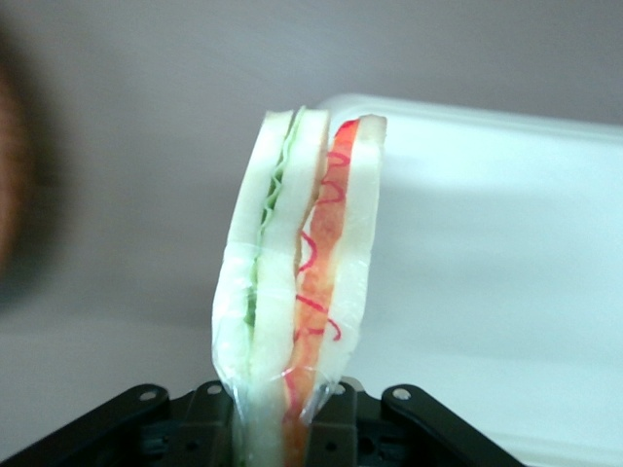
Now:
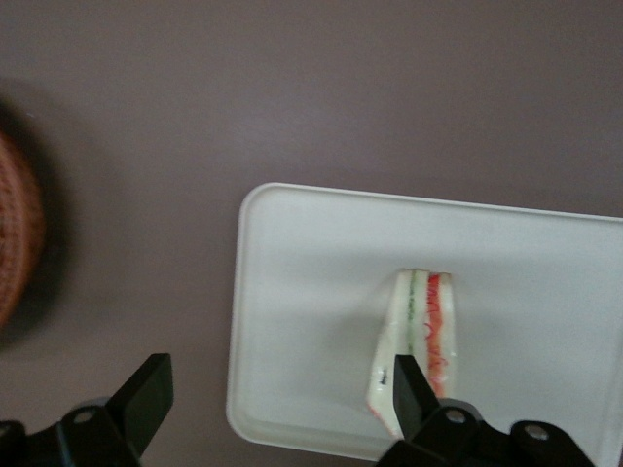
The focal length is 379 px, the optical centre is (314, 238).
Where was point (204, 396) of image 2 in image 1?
hidden
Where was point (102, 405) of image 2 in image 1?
on the gripper
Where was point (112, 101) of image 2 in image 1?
out of view
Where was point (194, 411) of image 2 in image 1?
hidden
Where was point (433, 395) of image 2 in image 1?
on the gripper
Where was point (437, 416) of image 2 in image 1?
on the gripper
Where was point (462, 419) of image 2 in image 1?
on the gripper
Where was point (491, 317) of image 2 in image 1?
out of view
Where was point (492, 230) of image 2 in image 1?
out of view
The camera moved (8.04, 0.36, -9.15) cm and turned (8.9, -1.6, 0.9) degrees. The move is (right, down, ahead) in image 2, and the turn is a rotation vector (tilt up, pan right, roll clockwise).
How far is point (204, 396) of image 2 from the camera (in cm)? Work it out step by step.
In image 1: hidden, so can't triangulate
Estimated depth ≈ 38.8 cm
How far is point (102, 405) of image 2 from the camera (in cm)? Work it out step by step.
In image 1: it moves with the camera, so can't triangulate
Estimated depth ≈ 10.9 cm
